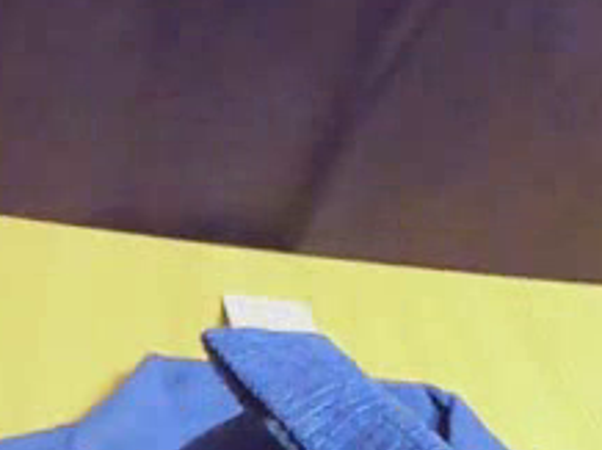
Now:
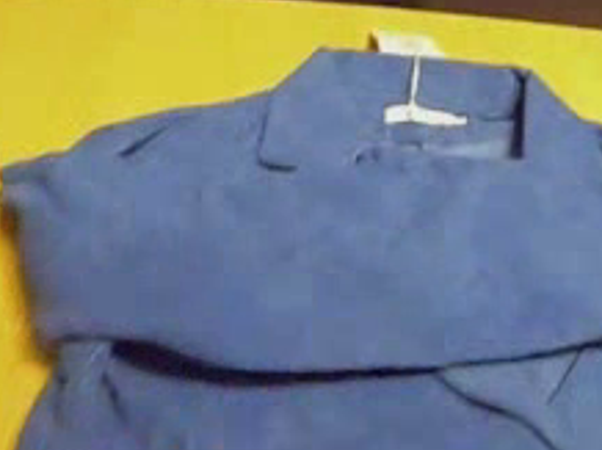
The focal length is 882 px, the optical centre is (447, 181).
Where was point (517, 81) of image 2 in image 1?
[436, 406]
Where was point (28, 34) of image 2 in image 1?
out of view
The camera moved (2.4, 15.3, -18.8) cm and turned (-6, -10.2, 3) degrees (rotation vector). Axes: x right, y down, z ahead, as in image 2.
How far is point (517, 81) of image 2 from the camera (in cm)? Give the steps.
Same point in image 1: (436, 406)
Lens distortion: too large to triangulate
Depth ≈ 59.8 cm
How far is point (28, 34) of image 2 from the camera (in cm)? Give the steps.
Same point in image 1: out of view, so can't triangulate
Depth ≈ 58.2 cm
